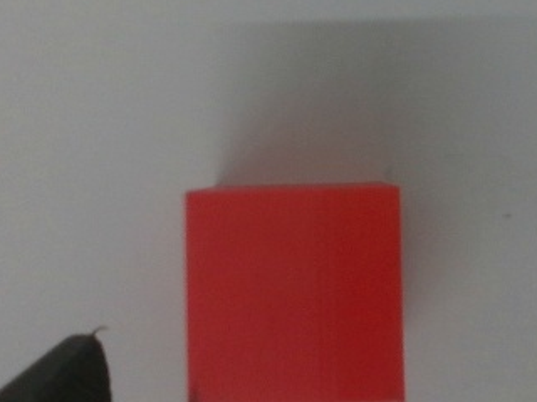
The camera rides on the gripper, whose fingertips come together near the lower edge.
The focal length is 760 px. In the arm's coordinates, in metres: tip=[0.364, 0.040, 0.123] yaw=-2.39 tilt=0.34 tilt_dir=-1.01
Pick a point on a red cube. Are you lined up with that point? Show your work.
Red cube: at (296, 295)
Spot straight below the gripper: (315, 318)
Offset right in the picture: about -0.004 m
Offset up in the picture: about 0.006 m
Picture right, in the arm's axes = (cos(yaw), sin(yaw)) = (cos(-2.39), sin(-2.39)) = (-0.731, -0.683)
Picture up, in the arm's axes = (-sin(yaw), cos(yaw)) = (0.683, -0.731)
Move = offset right * picture right + offset up * picture up = -0.004 * (-0.731, -0.683) + 0.006 * (0.683, -0.731) = (0.007, -0.002) m
New position = tip + move = (0.364, 0.040) + (0.007, -0.002) = (0.371, 0.038) m
Length of the move = sqrt(0.007^2 + (-0.002)^2) = 0.007 m
Lined up (within 0.02 m)? 0.007 < 0.02, so yes
